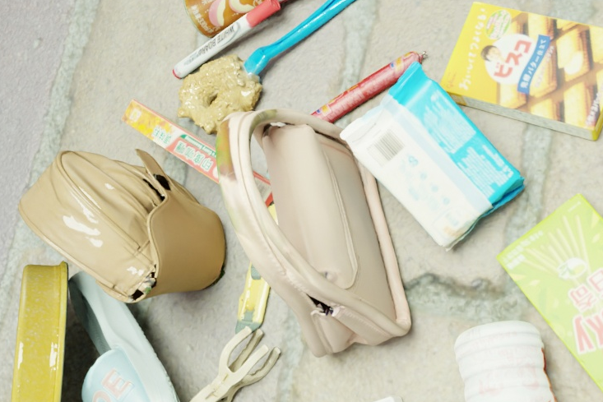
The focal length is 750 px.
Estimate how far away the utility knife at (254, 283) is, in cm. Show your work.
Edges: (271, 191), (243, 329)
Physical size across the view ≈ 13.6 cm
Apparent size = √((271 - 243)² + (329 - 191)²) = 141 px
Distance from the camera = focal length · physical size / apparent size = 750 · 13.6 / 141 = 72.3 cm
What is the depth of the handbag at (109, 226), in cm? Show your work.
Edges: (54, 158), (208, 287)
Physical size across the view ≈ 18.1 cm
Apparent size = √((208 - 54)² + (287 - 158)²) = 201 px
Distance from the camera = focal length · physical size / apparent size = 750 · 18.1 / 201 = 67.5 cm
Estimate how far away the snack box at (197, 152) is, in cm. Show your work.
Edges: (124, 111), (272, 200)
Physical size across the view ≈ 16.8 cm
Apparent size = √((272 - 124)² + (200 - 111)²) = 173 px
Distance from the camera = focal length · physical size / apparent size = 750 · 16.8 / 173 = 72.8 cm
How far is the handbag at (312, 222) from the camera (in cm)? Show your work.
Edges: (273, 109), (341, 352)
Physical size across the view ≈ 19.7 cm
Apparent size = √((341 - 273)² + (352 - 109)²) = 252 px
Distance from the camera = focal length · physical size / apparent size = 750 · 19.7 / 252 = 58.6 cm
